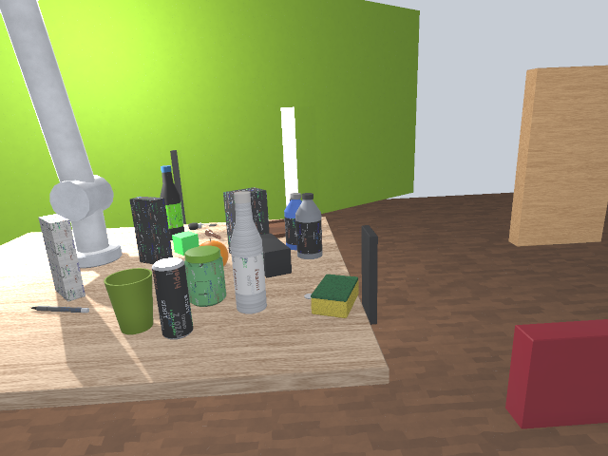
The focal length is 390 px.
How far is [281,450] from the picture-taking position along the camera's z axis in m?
1.473

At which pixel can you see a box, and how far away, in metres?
(275, 256), 0.919 metres

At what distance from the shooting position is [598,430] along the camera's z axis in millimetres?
1500

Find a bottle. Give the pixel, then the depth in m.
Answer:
(172, 202), 1.218 m

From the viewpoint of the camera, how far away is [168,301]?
2.154 ft

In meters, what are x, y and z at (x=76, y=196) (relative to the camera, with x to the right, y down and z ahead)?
(-0.573, -0.080, 0.993)

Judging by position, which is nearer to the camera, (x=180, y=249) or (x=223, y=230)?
(x=180, y=249)

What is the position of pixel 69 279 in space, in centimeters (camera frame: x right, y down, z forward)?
(-49.9, 11.0, 84.0)

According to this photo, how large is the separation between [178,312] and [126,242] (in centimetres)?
68.3

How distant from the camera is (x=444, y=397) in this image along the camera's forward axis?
170.9 centimetres

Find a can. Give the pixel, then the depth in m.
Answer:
(173, 297), 0.657 m

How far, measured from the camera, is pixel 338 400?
171.9cm

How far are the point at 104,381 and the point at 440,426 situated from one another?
4.588 feet

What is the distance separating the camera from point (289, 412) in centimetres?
166.0

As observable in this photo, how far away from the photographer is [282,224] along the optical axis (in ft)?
4.475

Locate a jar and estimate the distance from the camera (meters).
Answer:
(205, 275), 0.772 meters

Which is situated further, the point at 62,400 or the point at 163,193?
the point at 163,193

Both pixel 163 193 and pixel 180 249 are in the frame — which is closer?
pixel 180 249

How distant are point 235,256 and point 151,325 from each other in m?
0.197

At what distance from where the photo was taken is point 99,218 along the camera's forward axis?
41.65 inches

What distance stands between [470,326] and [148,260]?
1887mm
